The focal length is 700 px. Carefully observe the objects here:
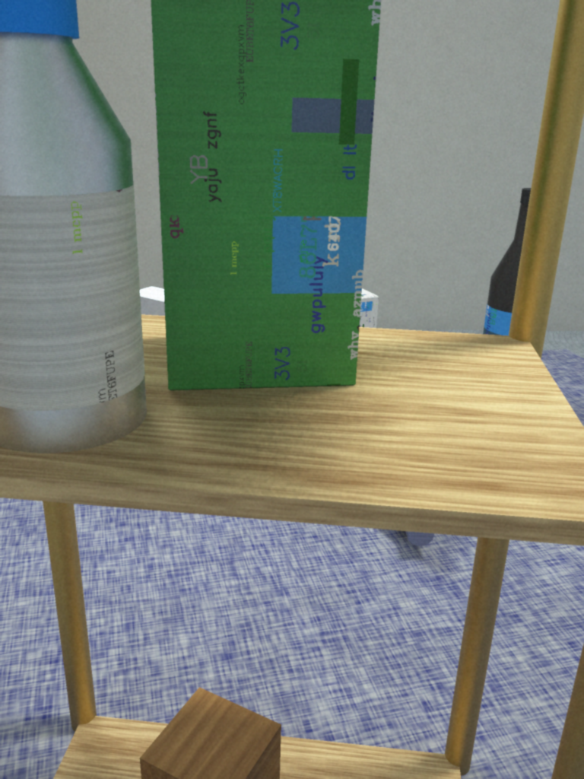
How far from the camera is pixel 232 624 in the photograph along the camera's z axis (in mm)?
581

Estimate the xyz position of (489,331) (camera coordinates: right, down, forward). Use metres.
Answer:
(0.264, -0.078, 0.942)

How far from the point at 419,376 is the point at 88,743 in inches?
13.57

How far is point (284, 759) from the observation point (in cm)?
45.5

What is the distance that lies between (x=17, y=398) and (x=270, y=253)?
0.101 m

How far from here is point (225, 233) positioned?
9.98 inches

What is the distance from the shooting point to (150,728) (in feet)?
1.556

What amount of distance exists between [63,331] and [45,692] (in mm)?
396

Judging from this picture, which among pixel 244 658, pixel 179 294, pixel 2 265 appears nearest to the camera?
pixel 2 265

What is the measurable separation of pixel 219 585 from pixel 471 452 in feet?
1.439

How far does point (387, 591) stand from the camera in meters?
0.624

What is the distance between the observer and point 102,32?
347.2 cm

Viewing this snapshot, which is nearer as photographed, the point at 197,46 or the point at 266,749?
the point at 197,46

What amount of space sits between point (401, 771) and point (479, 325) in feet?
12.830

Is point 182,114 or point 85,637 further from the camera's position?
point 85,637

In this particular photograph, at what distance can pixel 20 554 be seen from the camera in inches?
25.93

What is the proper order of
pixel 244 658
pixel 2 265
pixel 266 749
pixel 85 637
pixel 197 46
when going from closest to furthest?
pixel 2 265
pixel 197 46
pixel 266 749
pixel 85 637
pixel 244 658

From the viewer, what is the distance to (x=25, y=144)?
190 mm

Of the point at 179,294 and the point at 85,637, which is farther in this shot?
the point at 85,637

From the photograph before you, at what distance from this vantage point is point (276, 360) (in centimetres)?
27.5

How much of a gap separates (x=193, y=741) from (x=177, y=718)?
1.9 cm

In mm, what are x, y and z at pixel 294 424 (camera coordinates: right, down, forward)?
(1, 12, 250)

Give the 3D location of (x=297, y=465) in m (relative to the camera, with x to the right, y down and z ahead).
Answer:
(0.002, 0.024, 0.223)
